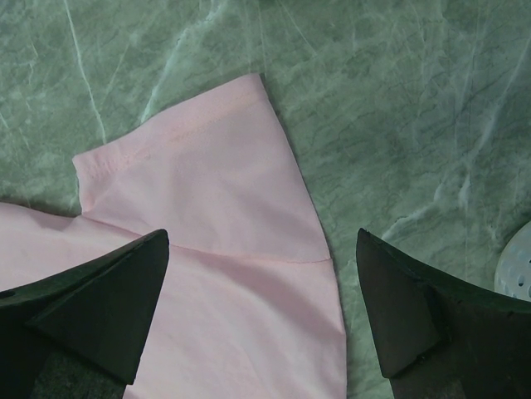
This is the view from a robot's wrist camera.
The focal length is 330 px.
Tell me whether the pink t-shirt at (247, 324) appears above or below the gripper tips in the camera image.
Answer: The pink t-shirt at (247, 324) appears below the gripper tips in the camera image.
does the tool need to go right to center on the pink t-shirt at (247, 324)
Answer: no
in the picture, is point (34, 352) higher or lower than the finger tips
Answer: Point (34, 352) is lower in the picture.
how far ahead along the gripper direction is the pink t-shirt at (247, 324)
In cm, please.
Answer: Roughly 0.5 centimeters ahead of the tips.
